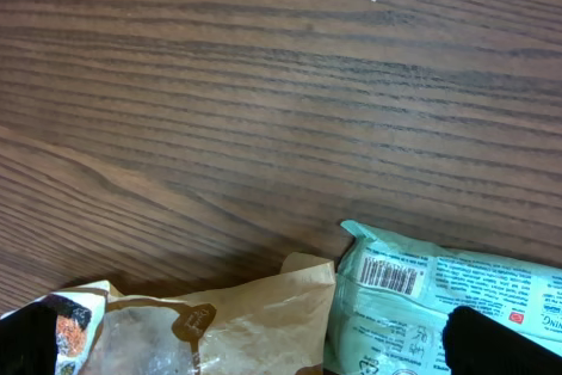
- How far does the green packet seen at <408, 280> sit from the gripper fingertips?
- That's about 110 millimeters.
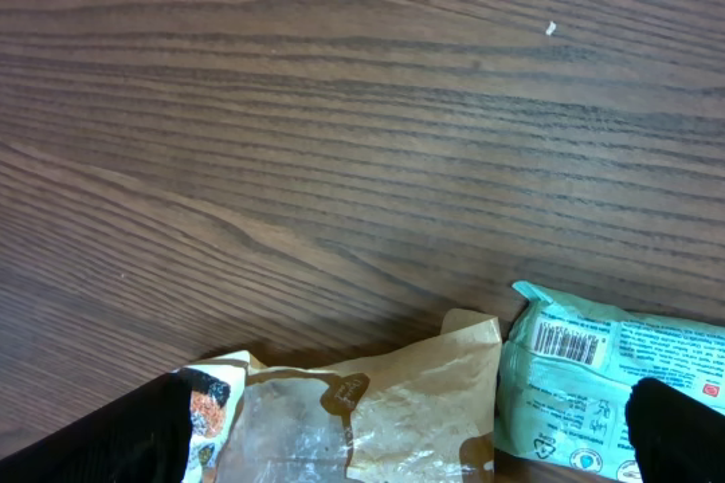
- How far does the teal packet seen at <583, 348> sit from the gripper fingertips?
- That's about 109 millimeters.
